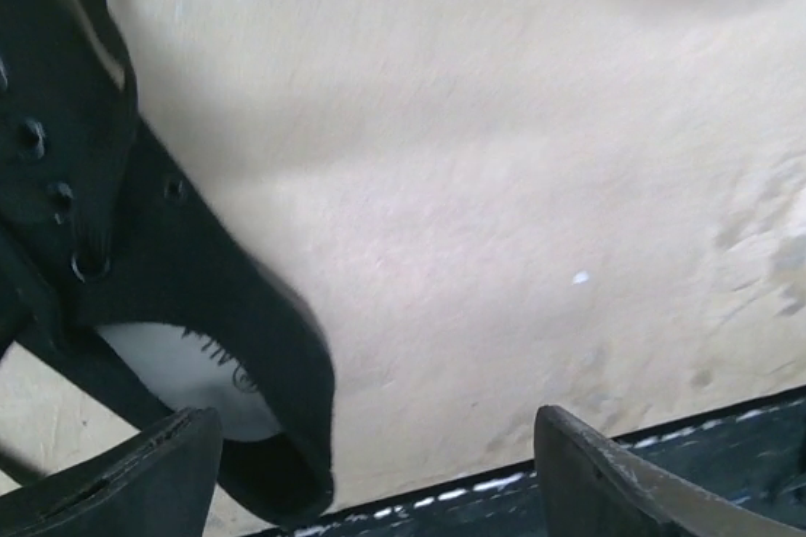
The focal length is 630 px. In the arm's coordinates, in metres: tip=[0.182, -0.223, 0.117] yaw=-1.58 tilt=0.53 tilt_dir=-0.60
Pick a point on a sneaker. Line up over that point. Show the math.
Sneaker: at (58, 207)
Spot straight below the gripper: (303, 278)
Error right in the picture ≈ -0.067 m
Error up in the picture ≈ 0.045 m
Picture right, in the arm's axes = (cos(yaw), sin(yaw)) = (cos(-1.58), sin(-1.58)) = (-0.009, -1.000)
Picture up, in the arm's axes = (-sin(yaw), cos(yaw)) = (1.000, -0.009)
Move = error right * picture right + error up * picture up = -0.067 * (-0.009, -1.000) + 0.045 * (1.000, -0.009) = (0.046, 0.067) m
Goal = tip + move = (0.182, -0.223) + (0.046, 0.067) = (0.228, -0.156) m
Length of the move = sqrt(0.046^2 + 0.067^2) = 0.081 m
Lined up before the move (within 0.02 m)? 0.081 >= 0.02, so no
